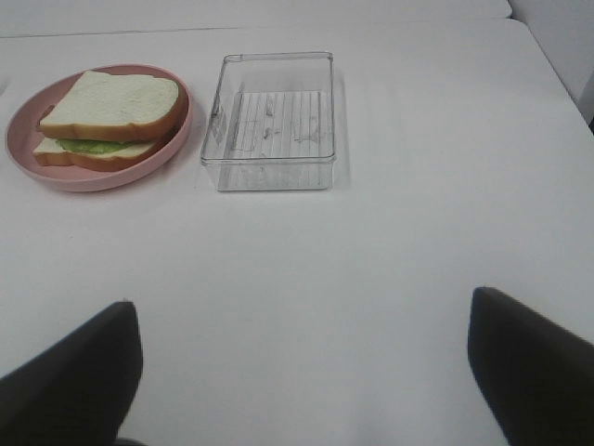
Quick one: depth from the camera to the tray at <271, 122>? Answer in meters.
0.553 meters.
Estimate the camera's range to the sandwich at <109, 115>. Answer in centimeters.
48.8 centimeters.
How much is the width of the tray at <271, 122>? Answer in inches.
5.8 inches.
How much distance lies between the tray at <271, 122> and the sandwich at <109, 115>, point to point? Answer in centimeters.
17.7 centimeters.
